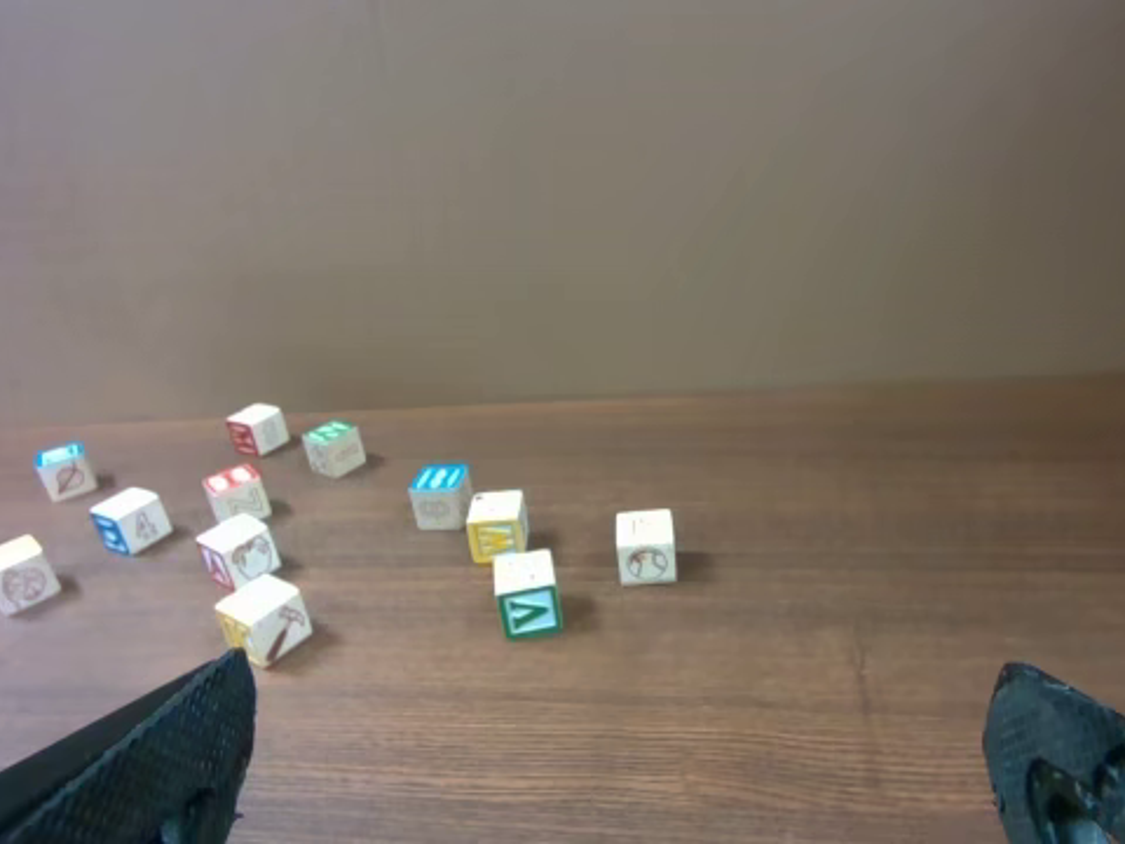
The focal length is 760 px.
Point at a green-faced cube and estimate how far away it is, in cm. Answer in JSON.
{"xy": [526, 594], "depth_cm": 36.9}
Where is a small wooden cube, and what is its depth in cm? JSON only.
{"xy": [261, 613], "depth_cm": 36.8}
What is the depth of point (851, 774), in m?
0.29
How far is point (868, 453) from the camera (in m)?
0.51
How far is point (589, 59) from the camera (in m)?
0.53
